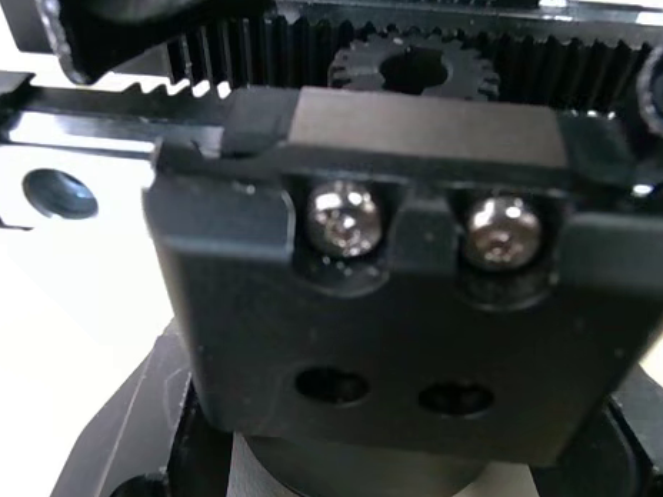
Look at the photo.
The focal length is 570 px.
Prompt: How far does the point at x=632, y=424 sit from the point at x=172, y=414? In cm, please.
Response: 5.2 centimeters

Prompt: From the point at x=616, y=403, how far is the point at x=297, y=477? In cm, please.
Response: 4.3 centimeters

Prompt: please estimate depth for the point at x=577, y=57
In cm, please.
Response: 7.0 centimeters

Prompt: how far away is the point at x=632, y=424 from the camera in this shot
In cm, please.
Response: 6.2 centimeters

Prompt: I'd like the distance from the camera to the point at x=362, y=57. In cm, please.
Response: 6.3 centimeters

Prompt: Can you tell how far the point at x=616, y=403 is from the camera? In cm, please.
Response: 6.5 centimeters

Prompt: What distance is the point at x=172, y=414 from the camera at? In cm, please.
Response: 6.3 centimeters

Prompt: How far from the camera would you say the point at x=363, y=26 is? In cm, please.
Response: 6.9 centimeters

